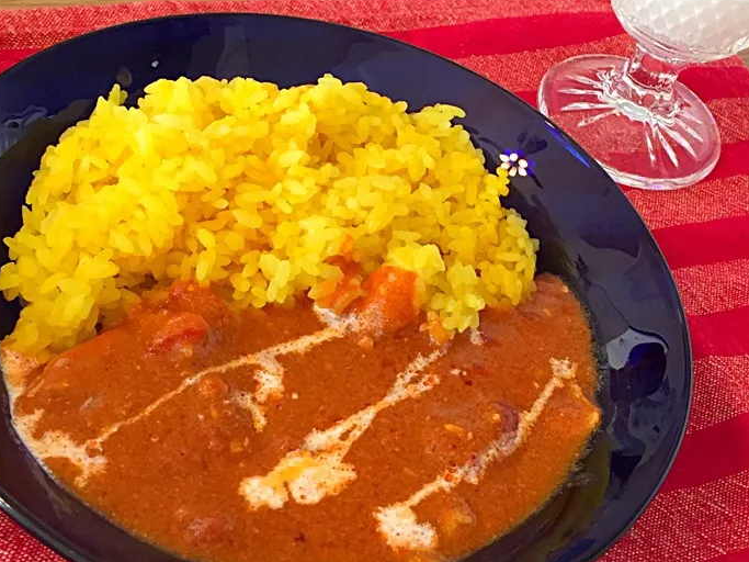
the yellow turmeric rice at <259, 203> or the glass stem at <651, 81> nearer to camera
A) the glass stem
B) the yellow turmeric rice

B

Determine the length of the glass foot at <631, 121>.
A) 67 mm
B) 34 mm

A

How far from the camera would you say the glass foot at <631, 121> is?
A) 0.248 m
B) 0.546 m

B

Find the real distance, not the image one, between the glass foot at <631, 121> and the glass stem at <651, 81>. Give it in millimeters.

22 mm

